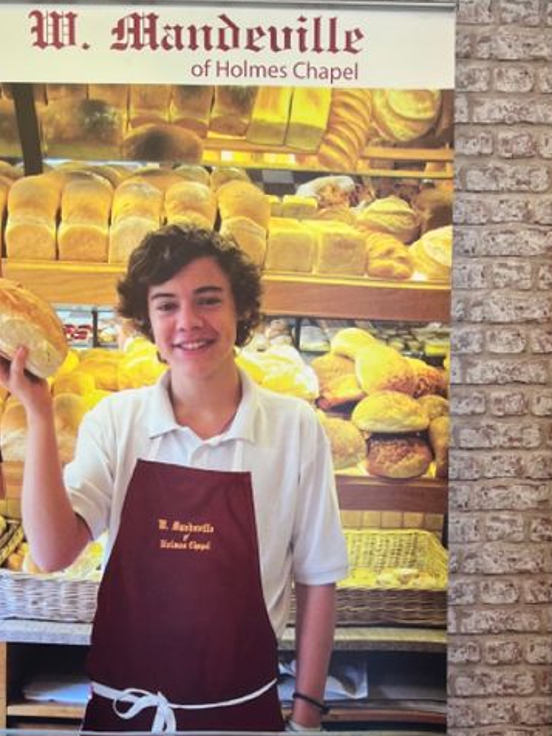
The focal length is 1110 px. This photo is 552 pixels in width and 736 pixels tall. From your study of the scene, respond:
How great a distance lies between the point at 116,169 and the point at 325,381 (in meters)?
0.64

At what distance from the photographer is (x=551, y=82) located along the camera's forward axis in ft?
8.57

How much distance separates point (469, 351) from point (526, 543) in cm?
47

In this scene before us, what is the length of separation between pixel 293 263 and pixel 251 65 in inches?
17.1

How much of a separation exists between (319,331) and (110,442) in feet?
1.70

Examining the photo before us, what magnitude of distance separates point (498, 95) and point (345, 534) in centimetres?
105

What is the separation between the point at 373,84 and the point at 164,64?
46 centimetres

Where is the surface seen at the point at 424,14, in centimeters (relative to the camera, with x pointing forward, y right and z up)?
(250, 32, 76)

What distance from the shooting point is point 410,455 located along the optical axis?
2481mm

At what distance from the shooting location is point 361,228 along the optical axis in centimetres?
247

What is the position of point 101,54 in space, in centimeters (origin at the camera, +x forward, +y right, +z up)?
(241, -37, 66)

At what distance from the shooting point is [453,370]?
259 centimetres

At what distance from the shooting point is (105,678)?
2.37 meters

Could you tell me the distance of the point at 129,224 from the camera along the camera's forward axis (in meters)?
2.40

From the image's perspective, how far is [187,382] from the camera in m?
2.44

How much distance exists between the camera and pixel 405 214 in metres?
2.49

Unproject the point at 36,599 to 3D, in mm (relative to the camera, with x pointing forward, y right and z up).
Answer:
(2352, -518, -500)

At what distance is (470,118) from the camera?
2.59m
